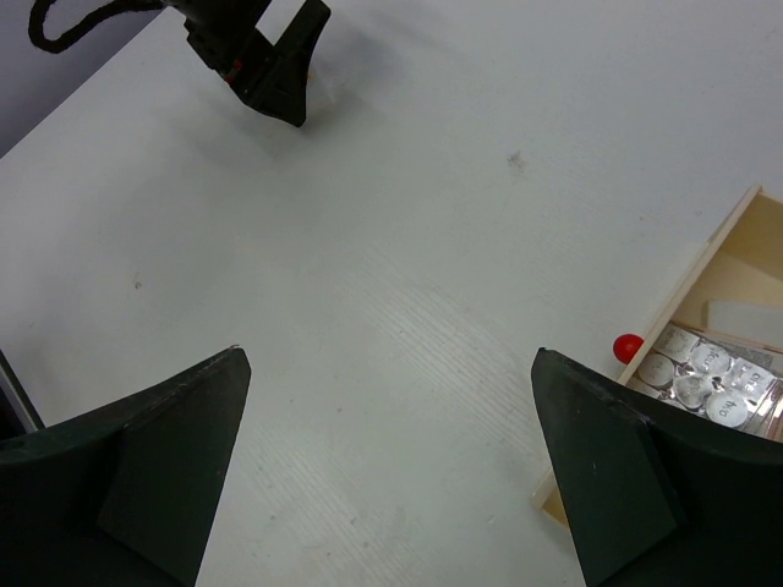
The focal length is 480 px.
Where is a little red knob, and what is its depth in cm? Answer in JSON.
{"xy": [627, 345], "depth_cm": 29.2}
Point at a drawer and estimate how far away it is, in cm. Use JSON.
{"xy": [738, 265], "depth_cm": 32.7}
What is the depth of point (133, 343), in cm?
42.2
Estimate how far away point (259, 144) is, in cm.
46.9
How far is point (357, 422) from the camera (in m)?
0.353
